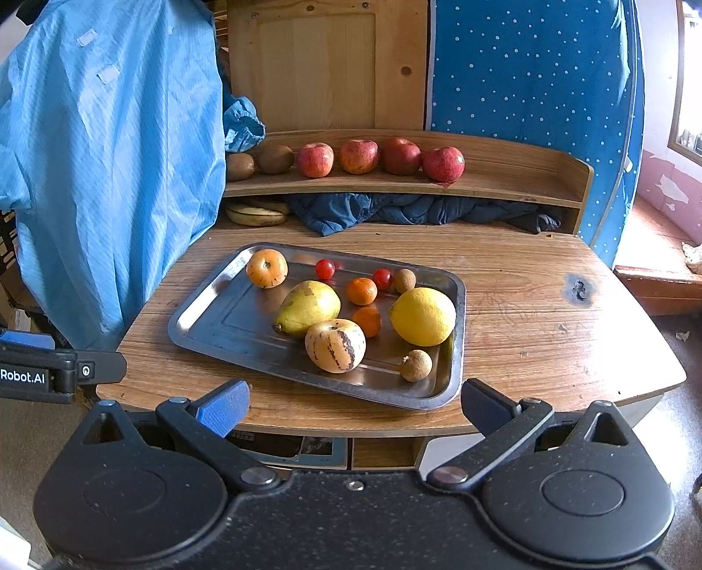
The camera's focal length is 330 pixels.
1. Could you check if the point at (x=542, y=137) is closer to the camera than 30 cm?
No.
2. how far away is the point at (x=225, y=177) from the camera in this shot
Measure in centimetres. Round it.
Approx. 47 cm.
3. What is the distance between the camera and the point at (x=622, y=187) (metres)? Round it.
Approx. 0.47 m.
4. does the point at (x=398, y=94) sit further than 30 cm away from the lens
Yes.
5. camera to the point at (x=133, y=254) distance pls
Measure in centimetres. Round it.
Approx. 37 cm.
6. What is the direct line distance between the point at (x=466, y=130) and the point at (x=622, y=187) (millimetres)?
Approx. 359 mm.
